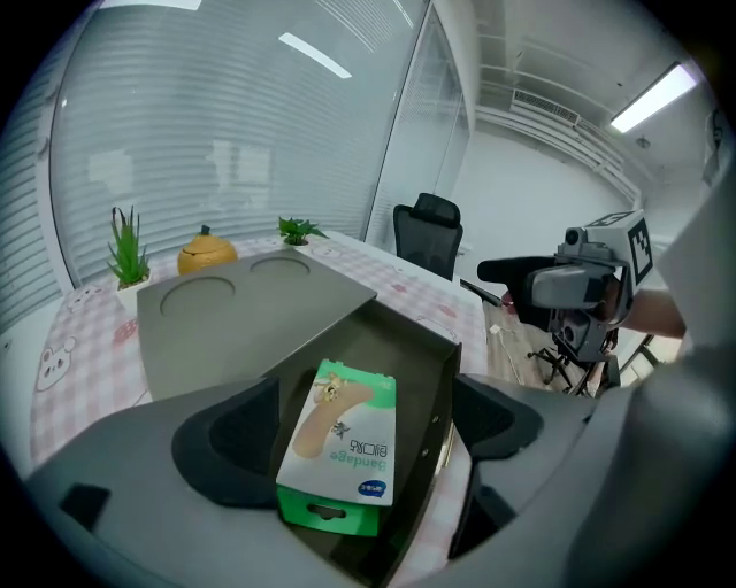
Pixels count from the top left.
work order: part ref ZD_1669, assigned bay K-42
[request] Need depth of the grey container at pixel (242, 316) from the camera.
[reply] About 0.137 m.
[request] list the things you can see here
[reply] a bandage box, an open grey box, two potted plants, a yellow-orange pumpkin-shaped object, a checkered tablecloth, a black office chair, window blinds, a ceiling light and another gripper device.
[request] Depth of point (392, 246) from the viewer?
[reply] About 1.320 m.
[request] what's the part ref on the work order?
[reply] ZD_1669
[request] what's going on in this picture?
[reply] a gripper's dark jaws are on either side of a green and white bandage box sitting in an open grey box on a table with a pink checkered cloth, in an office-like room.
